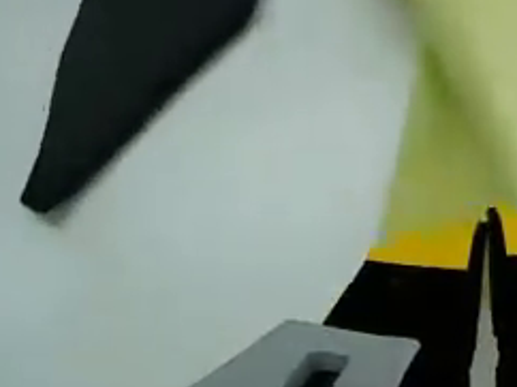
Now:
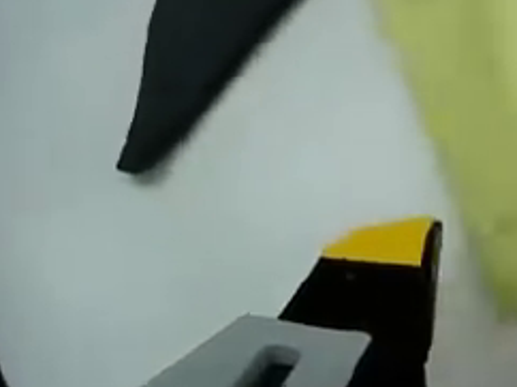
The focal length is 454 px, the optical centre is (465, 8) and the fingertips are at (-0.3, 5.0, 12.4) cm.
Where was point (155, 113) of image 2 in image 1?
[61, 148]
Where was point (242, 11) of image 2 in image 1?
[157, 54]
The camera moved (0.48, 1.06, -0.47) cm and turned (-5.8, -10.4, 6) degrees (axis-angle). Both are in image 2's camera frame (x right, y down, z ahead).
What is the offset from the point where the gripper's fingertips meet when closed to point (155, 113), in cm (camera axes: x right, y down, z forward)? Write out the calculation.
Same point in image 1: (61, 148)
Lens distortion: too large to triangulate
Depth ≈ 16.5 cm
Right of the camera ≈ -13.9 cm
Down from the camera ≈ 4.7 cm
From the fingertips = (right, down, depth) - fingertips = (-13.9, 4.7, 16.5) - (-0.3, 5.0, 12.4) = (-13.6, -0.3, 4.1) cm
Would closing now pinch that exact spot? no
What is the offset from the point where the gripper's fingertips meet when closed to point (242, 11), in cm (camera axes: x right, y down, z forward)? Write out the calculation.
Same point in image 1: (157, 54)
Lens distortion: too large to triangulate
Depth ≈ 19.1 cm
Right of the camera ≈ -10.2 cm
Down from the camera ≈ 0.1 cm
From the fingertips = (right, down, depth) - fingertips = (-10.2, 0.1, 19.1) - (-0.3, 5.0, 12.4) = (-9.9, -4.9, 6.7) cm
Would closing now pinch that exact spot? no
